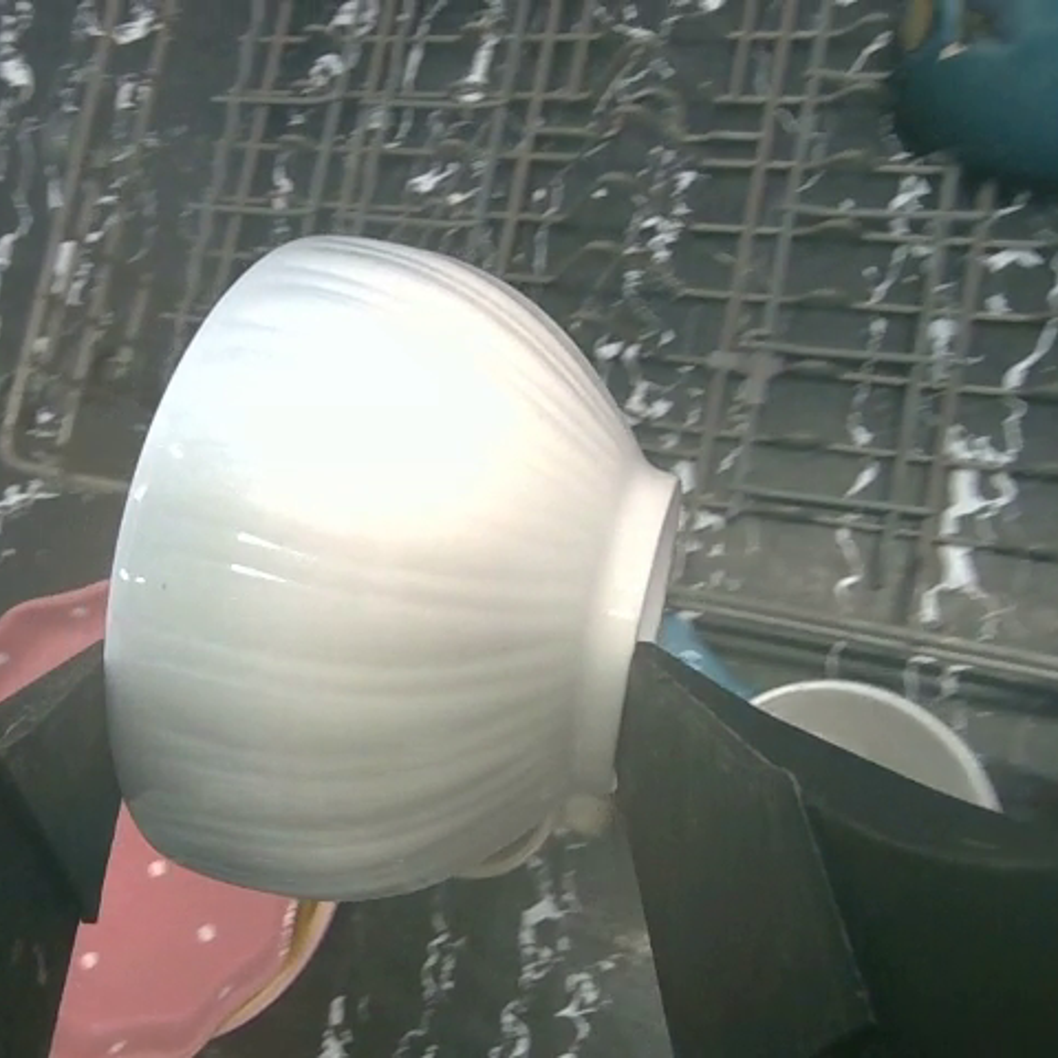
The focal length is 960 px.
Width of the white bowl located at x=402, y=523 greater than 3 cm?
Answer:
yes
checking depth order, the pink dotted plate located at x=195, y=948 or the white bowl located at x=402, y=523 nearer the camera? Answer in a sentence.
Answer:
The white bowl is closer.
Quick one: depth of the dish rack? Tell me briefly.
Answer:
Approximately 35.7 cm.
